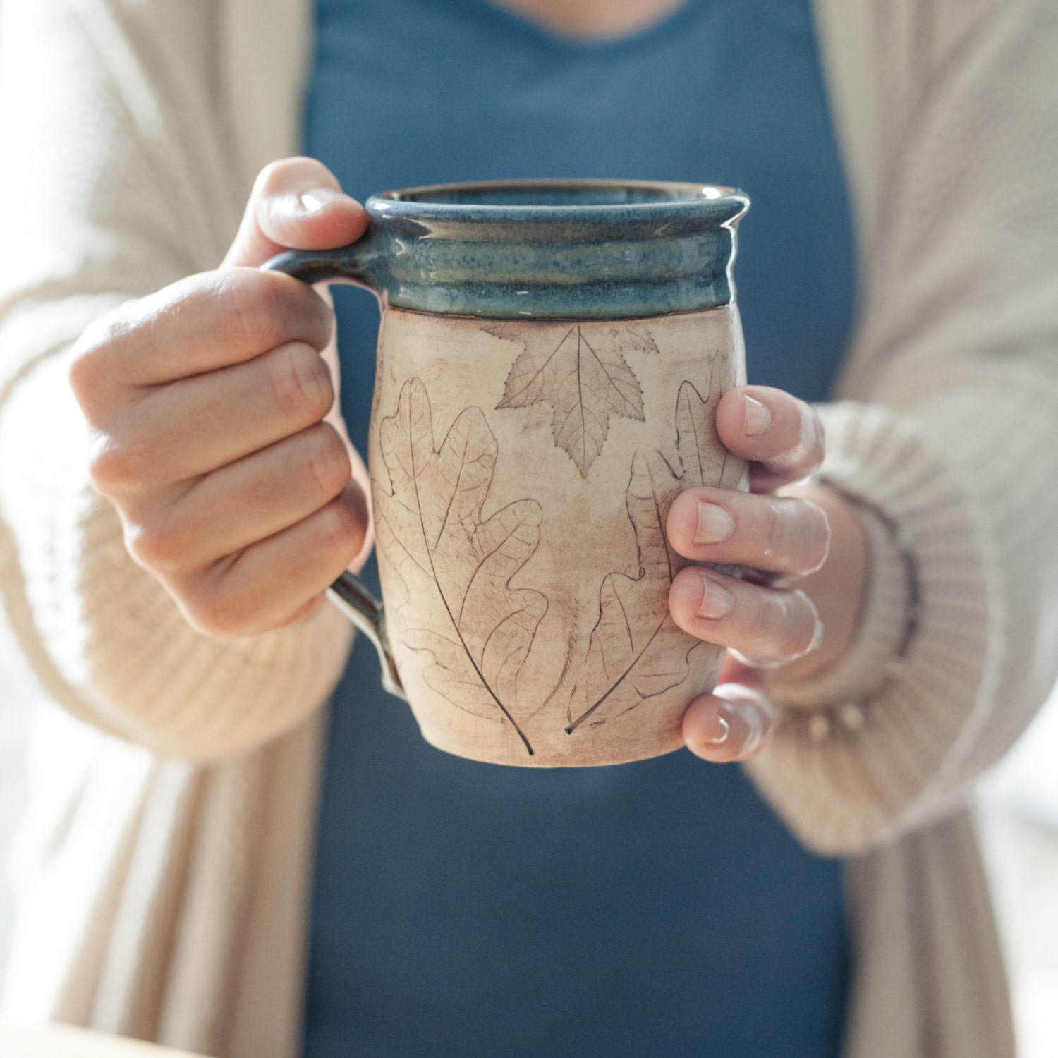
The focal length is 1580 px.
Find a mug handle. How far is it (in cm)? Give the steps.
Position in the image: (347, 583)
Edge pixels: (319, 253), (388, 691)
Apparent size = sqrt((388 - 319)^2 + (691 - 253)^2) = 443 px
Actual size ≈ 9.5 cm
Distance = focal length * actual size / apparent size = 1580 * 9.5 / 443 = 33.9 cm
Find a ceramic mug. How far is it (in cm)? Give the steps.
Position in the image: (539, 455)
Edge pixels: (531, 764), (552, 184)
Apparent size = sqrt((552 - 531)^2 + (764 - 184)^2) = 580 px
Actual size ≈ 11.1 cm
Distance = focal length * actual size / apparent size = 1580 * 11.1 / 580 = 30.2 cm
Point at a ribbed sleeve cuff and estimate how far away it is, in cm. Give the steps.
Position in the image: (886, 692)
Edge pixels: (855, 850), (925, 441)
Apparent size = sqrt((925 - 855)^2 + (850 - 441)^2) = 415 px
Actual size ≈ 11.4 cm
Distance = focal length * actual size / apparent size = 1580 * 11.4 / 415 = 43.4 cm
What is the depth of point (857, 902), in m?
0.561
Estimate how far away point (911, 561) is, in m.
0.429
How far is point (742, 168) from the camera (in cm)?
52.9
